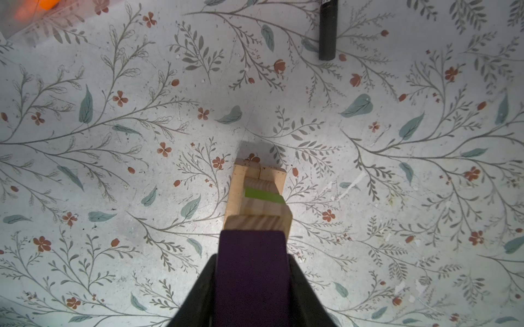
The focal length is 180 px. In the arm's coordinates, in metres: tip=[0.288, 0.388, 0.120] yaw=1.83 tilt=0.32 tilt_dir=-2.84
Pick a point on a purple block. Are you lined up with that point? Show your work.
Purple block: pixel (252, 274)
Spot straight below the gripper: (250, 264)
Offset right in the picture ~ 0.000 m
Offset up in the picture ~ 0.013 m (measured in the arm's xy plane; from this camera angle, the point appears below the landing spot)
Picture right, in the arm's axes = (cos(yaw), sin(yaw)) = (cos(1.83), sin(1.83)) = (-0.256, 0.967)
Picture up, in the arm's axes = (-sin(yaw), cos(yaw)) = (-0.967, -0.256)
Move = offset right * picture right + offset up * picture up = 0.000 * (-0.256, 0.967) + 0.013 * (-0.967, -0.256) = (-0.013, -0.003) m
New position = tip + move = (0.288, 0.388) + (-0.013, -0.003) = (0.275, 0.385) m
Length of the move = sqrt((-0.013)**2 + (-0.003)**2) = 0.013 m
Lined up (within 0.02 m)? 0.013 < 0.02, so yes
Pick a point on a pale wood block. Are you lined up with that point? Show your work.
Pale wood block: pixel (271, 174)
Spot straight below the gripper: (250, 264)
Offset right in the picture ~ 0.018 m
Offset up in the picture ~ 0.026 m
Picture right, in the arm's axes = (cos(yaw), sin(yaw)) = (cos(1.83), sin(1.83)) = (-0.256, 0.967)
Picture up, in the arm's axes = (-sin(yaw), cos(yaw)) = (-0.967, -0.256)
Move = offset right * picture right + offset up * picture up = 0.018 * (-0.256, 0.967) + 0.026 * (-0.967, -0.256) = (-0.030, 0.011) m
New position = tip + move = (0.288, 0.388) + (-0.030, 0.011) = (0.258, 0.399) m
Length of the move = sqrt((-0.030)**2 + 0.011**2) = 0.032 m
Lined up (within 0.02 m)? 0.032 >= 0.02, so no
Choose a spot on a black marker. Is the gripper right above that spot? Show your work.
Black marker: pixel (330, 30)
Spot straight below the gripper: (250, 264)
Offset right in the picture ~ 0.070 m
Offset up in the picture ~ 0.148 m
Picture right, in the arm's axes = (cos(yaw), sin(yaw)) = (cos(1.83), sin(1.83)) = (-0.256, 0.967)
Picture up, in the arm's axes = (-sin(yaw), cos(yaw)) = (-0.967, -0.256)
Move = offset right * picture right + offset up * picture up = 0.070 * (-0.256, 0.967) + 0.148 * (-0.967, -0.256) = (-0.161, 0.030) m
New position = tip + move = (0.288, 0.388) + (-0.161, 0.030) = (0.127, 0.418) m
Length of the move = sqrt((-0.161)**2 + 0.030**2) = 0.164 m
Lined up (within 0.02 m)? 0.164 >= 0.02, so no
